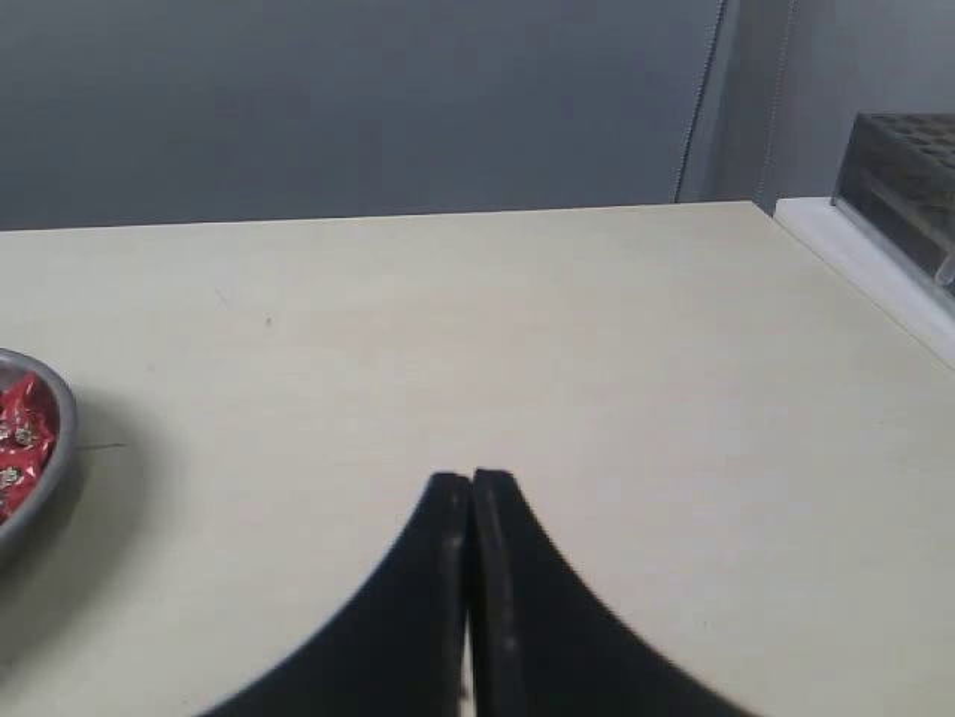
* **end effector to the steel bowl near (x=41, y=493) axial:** 185mm
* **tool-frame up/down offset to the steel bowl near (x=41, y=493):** down 113mm
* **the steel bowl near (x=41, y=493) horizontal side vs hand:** left
